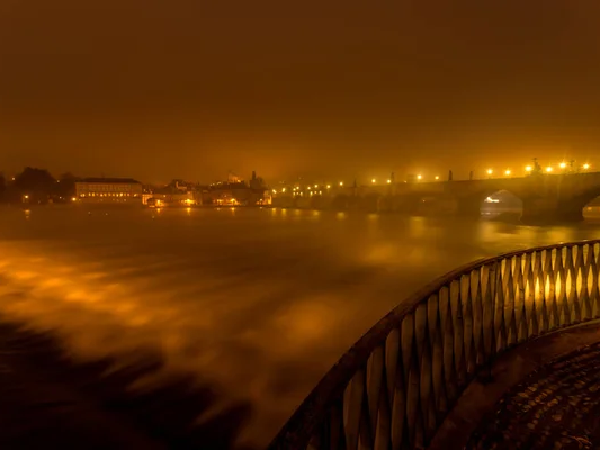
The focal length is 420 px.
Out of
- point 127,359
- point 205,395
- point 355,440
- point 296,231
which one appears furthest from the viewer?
point 296,231

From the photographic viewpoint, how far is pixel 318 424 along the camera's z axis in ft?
7.50

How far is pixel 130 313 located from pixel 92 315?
1.07 m

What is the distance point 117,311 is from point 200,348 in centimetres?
472

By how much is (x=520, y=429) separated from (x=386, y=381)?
6.68 ft

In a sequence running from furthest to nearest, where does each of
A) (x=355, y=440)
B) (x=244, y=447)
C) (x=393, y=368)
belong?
(x=244, y=447)
(x=393, y=368)
(x=355, y=440)

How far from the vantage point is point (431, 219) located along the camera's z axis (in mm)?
71211

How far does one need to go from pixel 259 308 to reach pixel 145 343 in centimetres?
422

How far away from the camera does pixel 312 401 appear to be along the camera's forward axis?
2.38 meters

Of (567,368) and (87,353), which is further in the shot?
(87,353)

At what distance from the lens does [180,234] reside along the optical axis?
4153 cm

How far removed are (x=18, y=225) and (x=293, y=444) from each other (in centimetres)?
5997

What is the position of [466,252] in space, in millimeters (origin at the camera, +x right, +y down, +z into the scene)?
(11495, 1914, 29699)

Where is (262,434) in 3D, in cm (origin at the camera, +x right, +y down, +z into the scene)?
(-57, 323, 650)

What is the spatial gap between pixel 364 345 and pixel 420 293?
4.80 feet

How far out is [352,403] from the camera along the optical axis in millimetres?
2949

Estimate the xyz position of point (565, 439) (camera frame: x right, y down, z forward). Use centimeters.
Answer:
(261, 211, 427)

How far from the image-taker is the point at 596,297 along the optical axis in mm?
7620

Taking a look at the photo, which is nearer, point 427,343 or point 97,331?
point 427,343

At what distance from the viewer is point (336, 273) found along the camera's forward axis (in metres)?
20.6

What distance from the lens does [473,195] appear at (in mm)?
77847

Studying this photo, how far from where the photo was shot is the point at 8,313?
13096 millimetres

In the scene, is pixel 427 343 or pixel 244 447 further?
pixel 244 447
